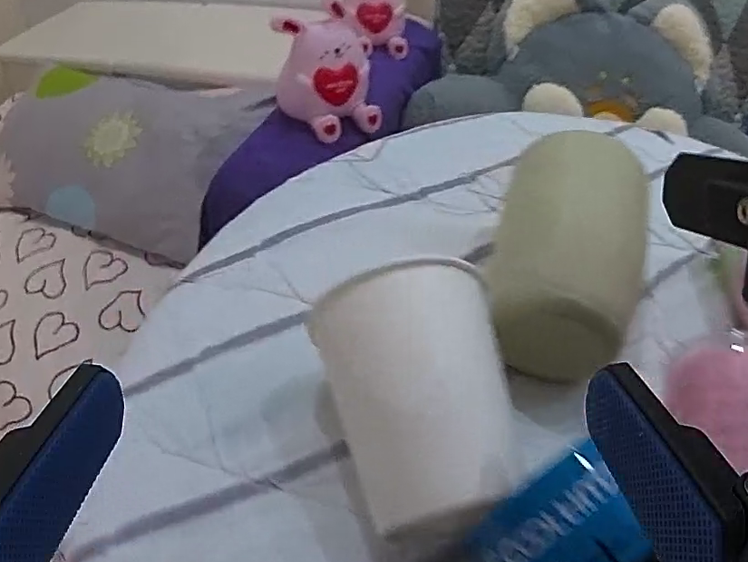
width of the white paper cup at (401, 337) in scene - 5.7 cm
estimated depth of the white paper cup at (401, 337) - 18.1 cm
